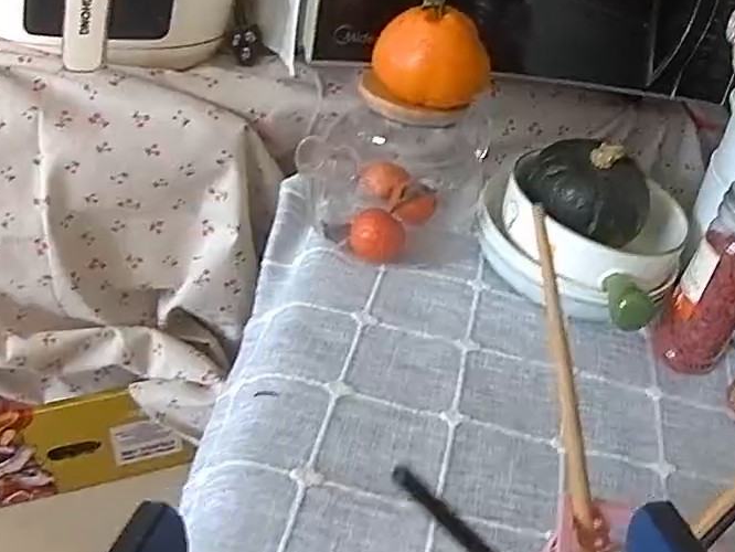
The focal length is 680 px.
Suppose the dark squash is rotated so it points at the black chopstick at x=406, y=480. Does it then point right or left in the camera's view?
Left.

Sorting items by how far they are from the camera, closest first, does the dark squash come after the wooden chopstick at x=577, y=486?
Yes.

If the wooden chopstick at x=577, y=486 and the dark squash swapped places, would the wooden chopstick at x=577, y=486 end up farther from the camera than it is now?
Yes.

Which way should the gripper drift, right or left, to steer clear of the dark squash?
Left.

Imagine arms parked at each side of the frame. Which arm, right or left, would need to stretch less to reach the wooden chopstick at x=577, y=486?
Right.

